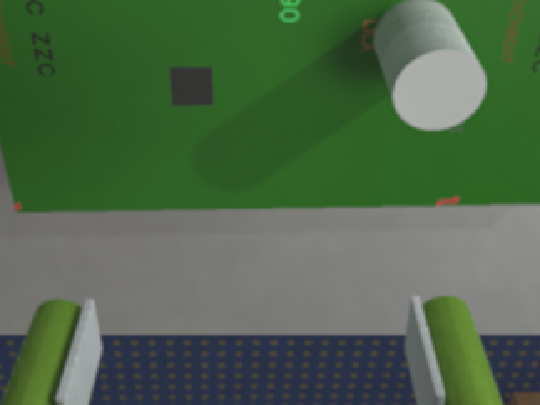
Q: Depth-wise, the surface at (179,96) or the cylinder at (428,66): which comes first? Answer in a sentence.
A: It looks like the cylinder at (428,66) is nearer.
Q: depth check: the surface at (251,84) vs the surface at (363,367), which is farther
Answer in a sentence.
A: The surface at (363,367) is more distant.
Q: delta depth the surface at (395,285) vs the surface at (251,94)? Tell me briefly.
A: 10.4 cm, approximately.
